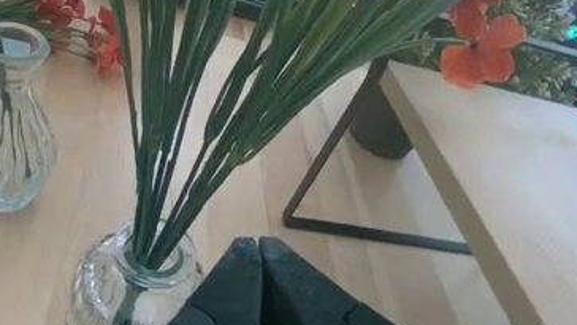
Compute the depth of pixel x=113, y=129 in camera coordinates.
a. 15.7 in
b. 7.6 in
a
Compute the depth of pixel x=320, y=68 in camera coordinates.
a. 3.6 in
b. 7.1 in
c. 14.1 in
b
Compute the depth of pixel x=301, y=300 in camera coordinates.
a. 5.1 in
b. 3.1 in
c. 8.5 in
b
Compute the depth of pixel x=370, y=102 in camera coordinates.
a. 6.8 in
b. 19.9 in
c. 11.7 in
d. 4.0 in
b
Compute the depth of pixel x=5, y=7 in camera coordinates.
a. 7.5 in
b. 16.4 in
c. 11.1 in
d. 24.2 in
b
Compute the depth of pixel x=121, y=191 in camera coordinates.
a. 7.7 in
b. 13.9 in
b
